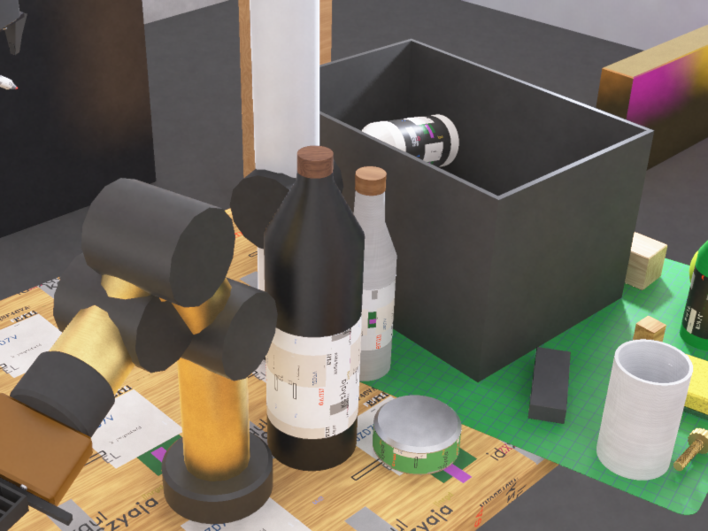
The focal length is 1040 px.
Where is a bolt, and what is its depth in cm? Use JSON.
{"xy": [694, 448], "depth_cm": 100.8}
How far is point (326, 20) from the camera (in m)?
3.138
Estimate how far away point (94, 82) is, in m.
3.223
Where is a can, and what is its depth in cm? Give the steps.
Pixel: (416, 434)
Edges: (372, 431), (459, 438)
Apparent size = sqrt((459 - 372)^2 + (438 - 431)^2) = 87 px
Actual size: about 8.2 cm
Distance = focal length * actual size / apparent size = 1040 * 8.2 / 87 = 98.0 cm
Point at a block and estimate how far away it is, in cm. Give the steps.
Pixel: (550, 385)
Edges: (532, 383), (568, 387)
Apparent size = sqrt((568 - 532)^2 + (387 - 383)^2) = 36 px
Actual size: about 3.7 cm
Distance = focal length * actual size / apparent size = 1040 * 3.7 / 36 = 106.9 cm
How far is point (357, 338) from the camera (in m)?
0.940
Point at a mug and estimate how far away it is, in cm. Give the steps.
Pixel: (643, 409)
Edges: (626, 477), (658, 341)
Apparent size = sqrt((658 - 626)^2 + (477 - 341)^2) = 140 px
Actual size: about 13.3 cm
Distance = focal length * actual size / apparent size = 1040 * 13.3 / 140 = 98.8 cm
